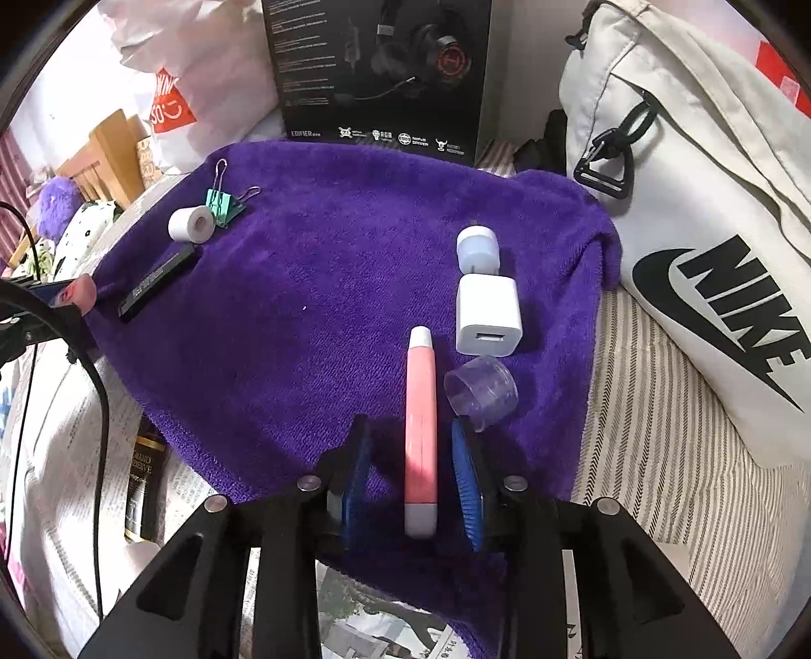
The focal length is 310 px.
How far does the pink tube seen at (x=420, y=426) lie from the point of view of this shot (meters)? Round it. 0.11 meters.
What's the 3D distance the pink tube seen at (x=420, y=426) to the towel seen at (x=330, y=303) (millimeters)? ~84 millimeters
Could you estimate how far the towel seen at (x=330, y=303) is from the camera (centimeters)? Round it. Roughly 16 centimeters from the viewpoint.
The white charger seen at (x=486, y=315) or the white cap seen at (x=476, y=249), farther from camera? The white cap.
